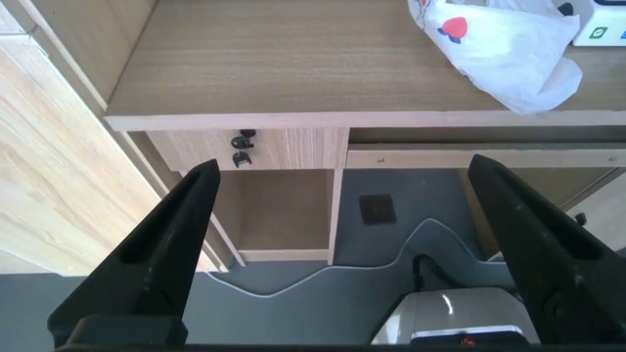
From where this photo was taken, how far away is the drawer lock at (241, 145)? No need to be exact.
45 centimetres

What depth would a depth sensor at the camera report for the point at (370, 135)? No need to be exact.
52 centimetres

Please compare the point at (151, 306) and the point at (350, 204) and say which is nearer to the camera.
the point at (151, 306)

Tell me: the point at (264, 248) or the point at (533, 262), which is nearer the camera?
the point at (533, 262)

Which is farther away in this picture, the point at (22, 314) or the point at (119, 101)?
the point at (22, 314)

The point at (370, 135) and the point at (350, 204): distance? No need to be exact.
64 centimetres

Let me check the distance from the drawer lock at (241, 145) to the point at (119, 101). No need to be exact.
17 centimetres

